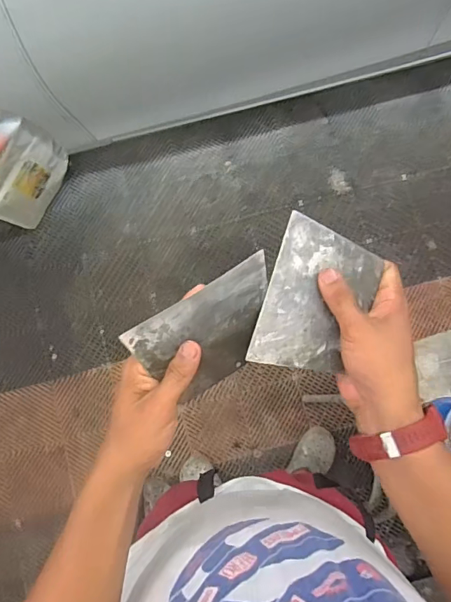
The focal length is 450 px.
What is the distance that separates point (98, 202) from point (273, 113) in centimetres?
72.6

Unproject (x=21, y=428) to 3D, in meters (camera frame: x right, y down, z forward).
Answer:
(-0.672, 0.419, 1.390)

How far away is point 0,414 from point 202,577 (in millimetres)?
1277

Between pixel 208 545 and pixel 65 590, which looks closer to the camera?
pixel 65 590

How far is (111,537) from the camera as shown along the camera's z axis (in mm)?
363

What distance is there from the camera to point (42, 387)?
143.0cm

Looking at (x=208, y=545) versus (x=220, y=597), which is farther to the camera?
(x=208, y=545)

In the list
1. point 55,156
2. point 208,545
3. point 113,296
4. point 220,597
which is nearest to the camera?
point 220,597

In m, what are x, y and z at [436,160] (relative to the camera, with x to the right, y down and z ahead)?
(0.773, -0.514, 1.754)

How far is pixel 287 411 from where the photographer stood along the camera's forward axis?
4.828 ft

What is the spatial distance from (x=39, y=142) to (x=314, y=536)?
1.343 metres

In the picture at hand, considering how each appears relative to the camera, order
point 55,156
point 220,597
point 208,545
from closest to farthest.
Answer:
point 220,597, point 208,545, point 55,156

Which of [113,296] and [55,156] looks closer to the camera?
[55,156]

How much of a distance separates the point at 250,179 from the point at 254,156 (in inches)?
3.24

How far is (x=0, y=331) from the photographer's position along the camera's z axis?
150.5cm

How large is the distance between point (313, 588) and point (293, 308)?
0.743ft

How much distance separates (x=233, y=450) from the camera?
4.657 feet

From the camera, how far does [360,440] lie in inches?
15.71

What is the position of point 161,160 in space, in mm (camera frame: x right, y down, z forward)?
(-251, -520, 1715)

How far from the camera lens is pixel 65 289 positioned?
1.566 m

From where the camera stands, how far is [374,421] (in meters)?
0.382

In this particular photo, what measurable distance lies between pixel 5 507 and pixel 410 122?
196.0 cm

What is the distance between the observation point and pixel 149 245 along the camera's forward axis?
1629mm
